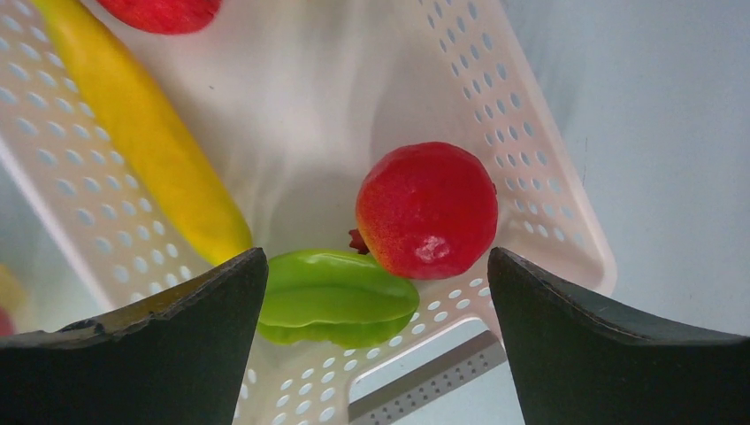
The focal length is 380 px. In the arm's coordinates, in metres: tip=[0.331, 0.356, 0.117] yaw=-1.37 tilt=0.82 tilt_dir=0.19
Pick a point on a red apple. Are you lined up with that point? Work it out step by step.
Red apple: at (427, 211)
Going straight down, the gripper lands at: (375, 243)
Gap right in the picture ≈ 0.024 m
Gap up in the picture ≈ 0.017 m
Picture right, in the arm's axes = (cos(yaw), sin(yaw)) = (cos(-1.37), sin(-1.37)) = (0.199, -0.980)
Picture up, in the arm's axes = (-sin(yaw), cos(yaw)) = (0.980, 0.199)
Move = gap right × picture right + gap up × picture up = 0.024 × (0.199, -0.980) + 0.017 × (0.980, 0.199) = (0.021, -0.020) m
Goal = tip + move = (0.331, 0.356) + (0.021, -0.020) = (0.352, 0.336) m
Length of the move = √(0.021² + (-0.020)²) = 0.029 m
Lined up (within 0.02 m)? 0.029 ≥ 0.02, so no
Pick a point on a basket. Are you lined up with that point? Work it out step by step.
Basket: at (531, 133)
Going straight down, the gripper lands at: (375, 243)
Gap right in the picture ≈ 0.073 m
Gap up in the picture ≈ 0.053 m
Picture right, in the arm's axes = (cos(yaw), sin(yaw)) = (cos(-1.37), sin(-1.37)) = (0.199, -0.980)
Picture up, in the arm's axes = (-sin(yaw), cos(yaw)) = (0.980, 0.199)
Move = gap right × picture right + gap up × picture up = 0.073 × (0.199, -0.980) + 0.053 × (0.980, 0.199) = (0.066, -0.061) m
Goal = tip + move = (0.331, 0.356) + (0.066, -0.061) = (0.397, 0.295) m
Length of the move = √(0.066² + (-0.061)²) = 0.090 m
Lined up (within 0.02 m)? 0.090 ≥ 0.02, so no
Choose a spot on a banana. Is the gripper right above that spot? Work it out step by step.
Banana: at (141, 133)
Going straight down, the gripper lands at: (375, 243)
Gap right in the picture ≈ -0.122 m
Gap up in the picture ≈ 0.056 m
Picture right, in the arm's axes = (cos(yaw), sin(yaw)) = (cos(-1.37), sin(-1.37)) = (0.199, -0.980)
Picture up, in the arm's axes = (-sin(yaw), cos(yaw)) = (0.980, 0.199)
Move = gap right × picture right + gap up × picture up = -0.122 × (0.199, -0.980) + 0.056 × (0.980, 0.199) = (0.031, 0.131) m
Goal = tip + move = (0.331, 0.356) + (0.031, 0.131) = (0.362, 0.487) m
Length of the move = √(0.031² + 0.131²) = 0.135 m
Lined up (within 0.02 m)? 0.135 ≥ 0.02, so no
